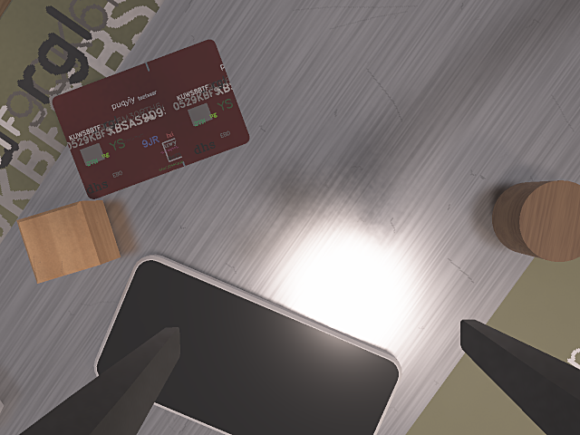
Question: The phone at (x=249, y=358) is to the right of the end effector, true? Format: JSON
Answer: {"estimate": false}

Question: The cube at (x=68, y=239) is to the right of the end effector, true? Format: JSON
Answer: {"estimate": false}

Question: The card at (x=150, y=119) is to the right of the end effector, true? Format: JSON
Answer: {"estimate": false}

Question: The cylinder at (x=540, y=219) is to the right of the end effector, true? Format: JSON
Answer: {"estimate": true}

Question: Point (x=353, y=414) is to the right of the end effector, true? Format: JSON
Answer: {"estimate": true}

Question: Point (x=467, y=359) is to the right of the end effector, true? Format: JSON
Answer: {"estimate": true}

